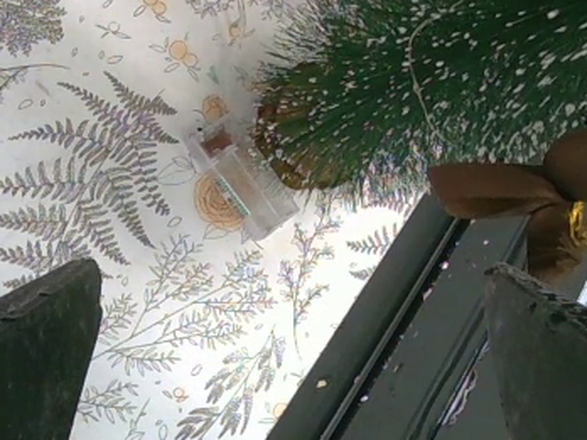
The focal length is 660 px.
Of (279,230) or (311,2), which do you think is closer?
(279,230)

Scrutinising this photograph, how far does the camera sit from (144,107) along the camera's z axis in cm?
40.2

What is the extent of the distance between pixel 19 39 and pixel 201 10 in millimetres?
115

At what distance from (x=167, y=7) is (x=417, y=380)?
302 millimetres

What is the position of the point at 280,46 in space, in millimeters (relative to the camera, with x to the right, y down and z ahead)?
(-9, -120, 448)

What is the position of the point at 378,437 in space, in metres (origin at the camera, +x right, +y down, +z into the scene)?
(0.057, 0.144, 0.442)

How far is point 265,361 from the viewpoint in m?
0.416

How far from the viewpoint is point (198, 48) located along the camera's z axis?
16.62 inches

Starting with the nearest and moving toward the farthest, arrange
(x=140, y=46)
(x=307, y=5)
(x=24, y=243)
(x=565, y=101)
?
1. (x=565, y=101)
2. (x=24, y=243)
3. (x=140, y=46)
4. (x=307, y=5)

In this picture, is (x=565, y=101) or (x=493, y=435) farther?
(x=493, y=435)

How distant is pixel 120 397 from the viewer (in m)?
0.377

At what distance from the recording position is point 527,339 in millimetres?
122

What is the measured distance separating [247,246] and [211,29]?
14.4cm

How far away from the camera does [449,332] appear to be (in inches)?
18.75

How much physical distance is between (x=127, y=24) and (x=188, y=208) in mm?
120

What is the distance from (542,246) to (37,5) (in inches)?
12.45

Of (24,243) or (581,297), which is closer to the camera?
(24,243)

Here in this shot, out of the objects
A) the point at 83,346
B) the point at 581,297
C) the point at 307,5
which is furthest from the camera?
the point at 581,297

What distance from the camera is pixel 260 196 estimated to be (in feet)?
1.355

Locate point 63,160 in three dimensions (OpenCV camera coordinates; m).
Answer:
(-0.133, -0.034, 0.378)

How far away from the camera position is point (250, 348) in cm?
41.3

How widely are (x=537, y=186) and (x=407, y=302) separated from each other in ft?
0.930

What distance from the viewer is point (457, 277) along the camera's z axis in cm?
48.6
